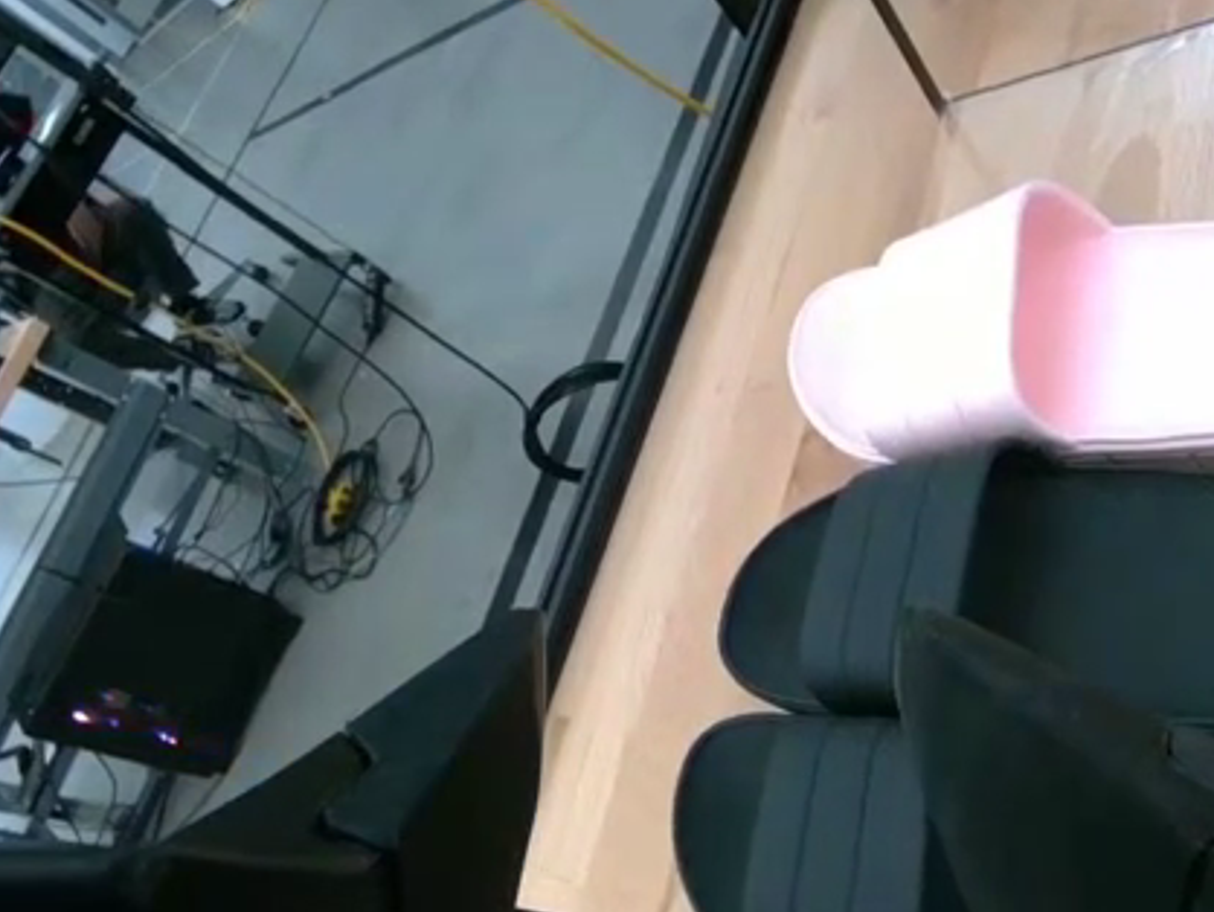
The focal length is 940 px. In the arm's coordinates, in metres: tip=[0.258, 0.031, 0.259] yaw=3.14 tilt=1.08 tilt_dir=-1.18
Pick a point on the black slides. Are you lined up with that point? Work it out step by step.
Black slides: pixel (1142, 640)
Going straight down, the gripper lands at: (1128, 901)
Error right in the image ≈ 0.024 m
Error up in the image ≈ 0.068 m
Image right, in the arm's axes = (cos(yaw), sin(yaw)) = (cos(3.14), sin(3.14)) = (-1.000, 0.002)
Image up, in the arm's axes = (-sin(yaw), cos(yaw)) = (-0.002, -1.000)
Move = error right × image right + error up × image up = 0.024 × (-1.000, 0.002) + 0.068 × (-0.002, -1.000) = (-0.024, -0.068) m
Target = tip + move = (0.258, 0.031) + (-0.024, -0.068) = (0.234, -0.037) m
Length of the move = √((-0.024)² + (-0.068)²) = 0.072 m
Lined up (within 0.02 m)? 0.072 ≥ 0.02, so no
